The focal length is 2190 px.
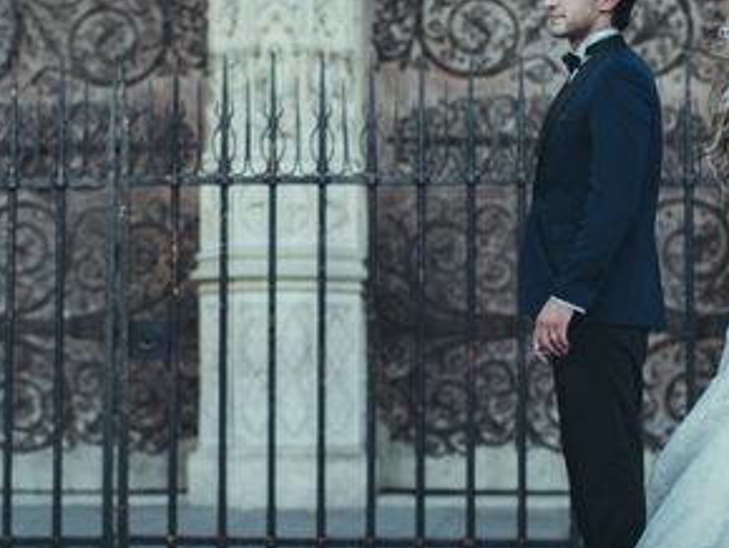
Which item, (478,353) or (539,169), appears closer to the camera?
(539,169)

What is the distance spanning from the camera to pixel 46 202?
11.8 m

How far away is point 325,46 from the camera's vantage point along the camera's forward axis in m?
10.9

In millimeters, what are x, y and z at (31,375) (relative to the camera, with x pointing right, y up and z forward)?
(-1782, -546, 11710)

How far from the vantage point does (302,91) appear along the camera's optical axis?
10.9 meters

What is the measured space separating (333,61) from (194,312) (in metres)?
1.50

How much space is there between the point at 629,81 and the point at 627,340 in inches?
26.1

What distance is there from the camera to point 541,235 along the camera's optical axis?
578 centimetres

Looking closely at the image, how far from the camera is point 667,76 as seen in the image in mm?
11709

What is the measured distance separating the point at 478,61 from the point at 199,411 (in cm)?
239

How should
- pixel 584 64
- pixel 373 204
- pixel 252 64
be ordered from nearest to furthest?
1. pixel 584 64
2. pixel 373 204
3. pixel 252 64

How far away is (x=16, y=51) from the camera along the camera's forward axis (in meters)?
11.8

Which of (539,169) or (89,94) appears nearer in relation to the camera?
(539,169)

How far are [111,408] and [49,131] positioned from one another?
14.9 ft

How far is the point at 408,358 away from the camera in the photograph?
11.5m

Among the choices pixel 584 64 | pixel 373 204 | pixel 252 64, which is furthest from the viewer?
pixel 252 64

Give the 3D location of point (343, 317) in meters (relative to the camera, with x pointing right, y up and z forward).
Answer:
(-0.11, -0.21, 10.77)

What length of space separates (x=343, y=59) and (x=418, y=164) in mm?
3442

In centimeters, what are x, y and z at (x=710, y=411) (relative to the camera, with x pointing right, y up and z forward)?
(86, -34, 556)

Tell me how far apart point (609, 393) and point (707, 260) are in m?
6.04

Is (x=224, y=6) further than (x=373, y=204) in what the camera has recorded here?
Yes

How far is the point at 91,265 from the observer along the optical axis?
1166 centimetres

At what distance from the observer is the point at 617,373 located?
5668mm
